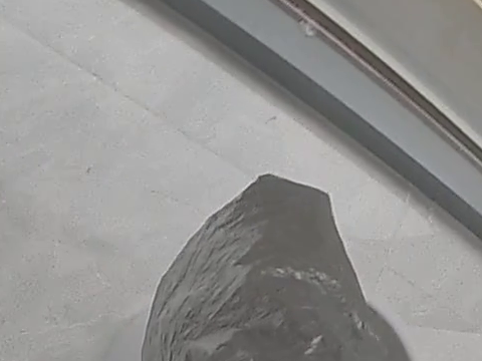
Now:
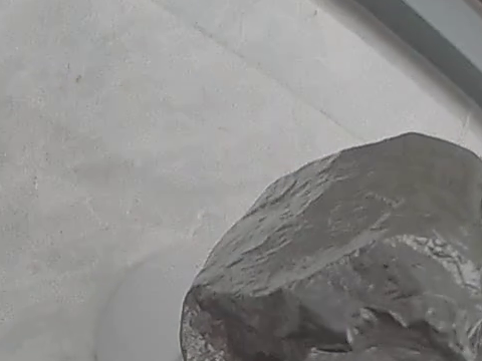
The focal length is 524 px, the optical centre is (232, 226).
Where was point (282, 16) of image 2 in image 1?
[249, 121]
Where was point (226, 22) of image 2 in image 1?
[205, 126]
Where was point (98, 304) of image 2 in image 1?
[101, 350]
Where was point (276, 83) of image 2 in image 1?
[245, 174]
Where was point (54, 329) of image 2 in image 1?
out of view
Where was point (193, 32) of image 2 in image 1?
[178, 134]
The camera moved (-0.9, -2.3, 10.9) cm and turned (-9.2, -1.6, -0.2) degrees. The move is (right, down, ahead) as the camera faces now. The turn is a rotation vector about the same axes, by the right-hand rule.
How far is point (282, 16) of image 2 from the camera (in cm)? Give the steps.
Match in image 1: (249, 121)
Lens distortion: too large to triangulate
Depth by eye ~ 45.4 cm
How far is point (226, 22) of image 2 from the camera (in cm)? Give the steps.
Match in image 1: (205, 126)
Lens distortion: too large to triangulate
Depth by eye ~ 43.5 cm
